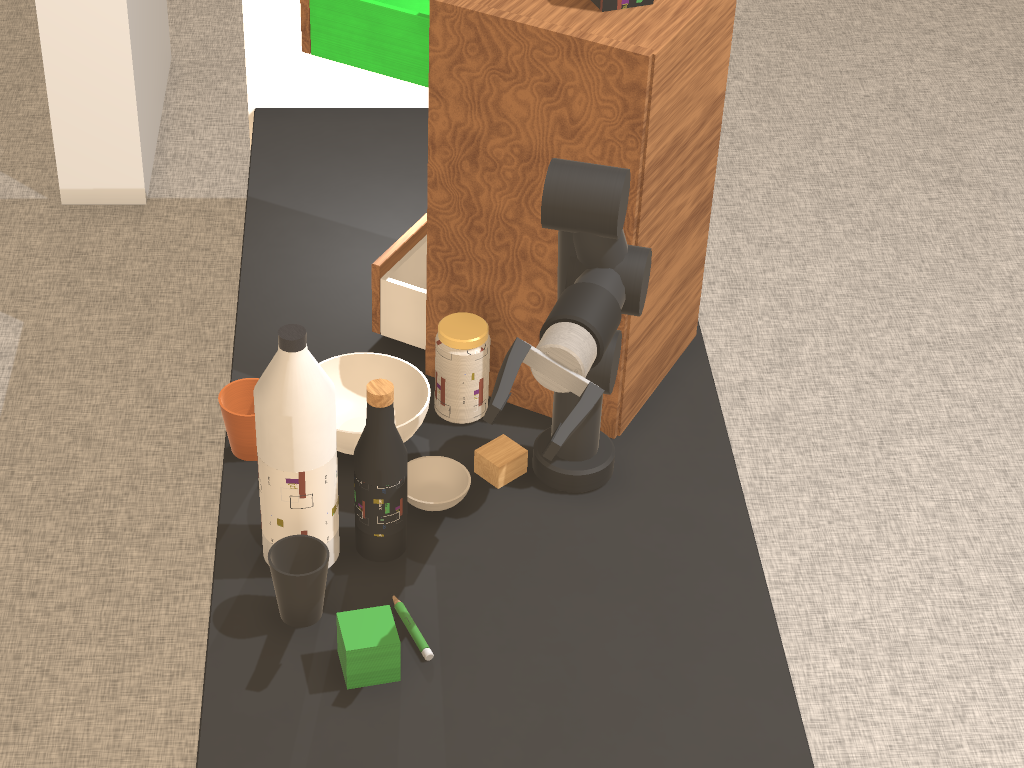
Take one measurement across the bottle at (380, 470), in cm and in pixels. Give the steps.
Real size ≈ 5.8 cm
Edge pixels: (354, 470), (406, 470)
Size in the image = 406 - 354 = 52 px
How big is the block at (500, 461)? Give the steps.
Real size ≈ 6.3 cm
Edge pixels: (478, 474), (523, 448)
Size in the image = sqrt((523 - 478)^2 + (474 - 448)^2) = 52 px
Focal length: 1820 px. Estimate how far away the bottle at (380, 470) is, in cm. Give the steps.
Depth = focal length * real size / size in the image = 1820 * 5.8 / 52 = 203.0 cm
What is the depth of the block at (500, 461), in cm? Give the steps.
Depth = focal length * real size / size in the image = 1820 * 6.3 / 52 = 220.5 cm
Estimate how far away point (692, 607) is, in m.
2.061
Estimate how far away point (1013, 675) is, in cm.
292.8
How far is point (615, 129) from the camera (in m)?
2.047
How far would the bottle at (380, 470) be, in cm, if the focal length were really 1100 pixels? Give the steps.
Depth = focal length * real size / size in the image = 1100 * 5.8 / 52 = 122.7 cm
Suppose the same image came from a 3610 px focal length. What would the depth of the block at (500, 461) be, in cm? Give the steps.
Depth = focal length * real size / size in the image = 3610 * 6.3 / 52 = 437.4 cm
